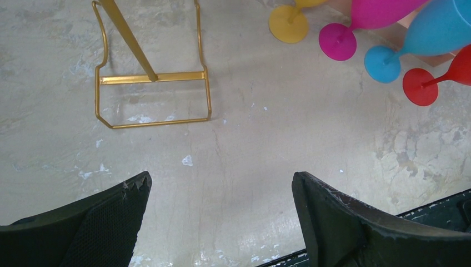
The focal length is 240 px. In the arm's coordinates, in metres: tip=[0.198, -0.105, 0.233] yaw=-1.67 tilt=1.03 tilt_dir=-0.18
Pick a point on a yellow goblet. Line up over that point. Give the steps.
Yellow goblet: pixel (288, 25)
Spot straight below the gripper: (213, 180)
Offset right in the image ≈ 0.126 m
Offset up in the image ≈ 0.275 m
Image right, in the arm's axes = (cos(yaw), sin(yaw)) = (cos(-1.67), sin(-1.67)) = (-0.099, -0.995)
Image up, in the arm's axes = (-sin(yaw), cos(yaw)) = (0.995, -0.099)
Move = offset right * image right + offset up * image up = 0.126 * (-0.099, -0.995) + 0.275 * (0.995, -0.099) = (0.261, -0.153) m
Target = tip + move = (0.198, -0.105) + (0.261, -0.153) = (0.459, -0.258) m
Length of the move = sqrt(0.261^2 + (-0.153)^2) = 0.303 m
Already lined up (within 0.02 m)? 0.303 >= 0.02, so no
